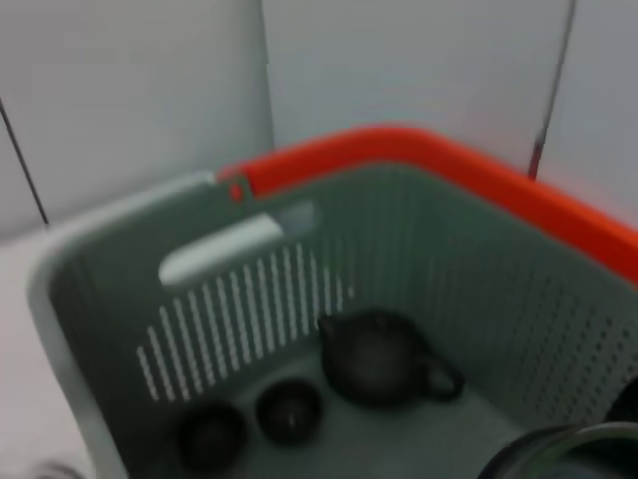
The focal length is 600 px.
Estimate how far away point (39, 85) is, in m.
0.596
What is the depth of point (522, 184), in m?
0.346
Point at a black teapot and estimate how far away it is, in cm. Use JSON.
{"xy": [380, 361], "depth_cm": 43.1}
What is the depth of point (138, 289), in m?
0.351
